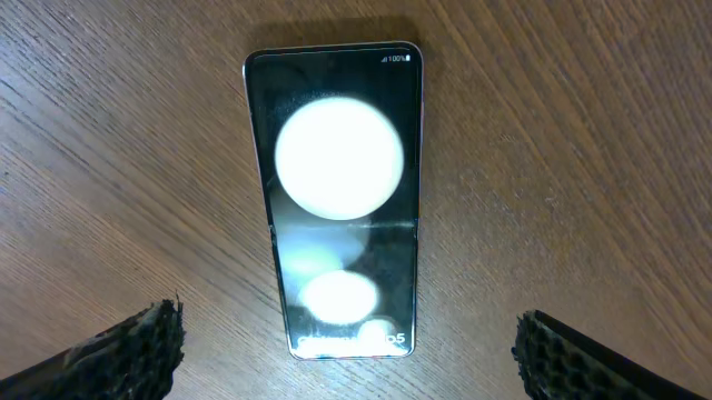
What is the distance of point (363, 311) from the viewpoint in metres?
0.189

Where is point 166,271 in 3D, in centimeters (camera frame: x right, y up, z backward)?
(-10.1, -3.7, -19.0)

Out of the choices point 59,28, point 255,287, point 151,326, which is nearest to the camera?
point 151,326

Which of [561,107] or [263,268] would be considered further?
[263,268]

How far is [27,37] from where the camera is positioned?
0.479 feet

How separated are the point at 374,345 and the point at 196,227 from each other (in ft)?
0.370

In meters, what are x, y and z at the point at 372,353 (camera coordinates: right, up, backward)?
(0.009, -0.085, -0.200)

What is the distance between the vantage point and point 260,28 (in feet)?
0.474

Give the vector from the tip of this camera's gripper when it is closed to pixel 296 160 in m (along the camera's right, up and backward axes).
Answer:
(-0.025, 0.051, -0.062)

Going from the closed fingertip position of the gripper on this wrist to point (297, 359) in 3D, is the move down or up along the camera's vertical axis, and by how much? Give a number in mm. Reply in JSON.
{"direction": "down", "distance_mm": 60}

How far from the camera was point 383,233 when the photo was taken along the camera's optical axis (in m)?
0.171

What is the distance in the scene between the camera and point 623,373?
0.064 meters

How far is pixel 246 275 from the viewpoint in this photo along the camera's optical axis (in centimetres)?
19.0

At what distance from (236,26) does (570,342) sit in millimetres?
154

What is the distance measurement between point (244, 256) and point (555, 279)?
16.4 cm

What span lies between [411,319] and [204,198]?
0.122 metres

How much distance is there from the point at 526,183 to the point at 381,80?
85 millimetres

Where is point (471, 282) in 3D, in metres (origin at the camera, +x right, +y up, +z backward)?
(0.061, -0.043, -0.192)

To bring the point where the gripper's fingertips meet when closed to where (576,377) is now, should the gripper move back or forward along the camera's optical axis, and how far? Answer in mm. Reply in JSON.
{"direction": "back", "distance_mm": 20}

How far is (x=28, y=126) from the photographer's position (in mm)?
160

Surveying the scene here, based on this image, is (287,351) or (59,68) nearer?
(59,68)

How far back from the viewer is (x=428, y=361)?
0.701ft

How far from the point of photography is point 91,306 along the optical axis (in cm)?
19.9

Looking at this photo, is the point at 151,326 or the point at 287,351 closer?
the point at 151,326

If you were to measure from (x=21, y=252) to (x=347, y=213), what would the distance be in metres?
0.172

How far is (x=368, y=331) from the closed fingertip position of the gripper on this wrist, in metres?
0.106

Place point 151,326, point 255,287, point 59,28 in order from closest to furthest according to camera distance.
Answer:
point 151,326
point 59,28
point 255,287
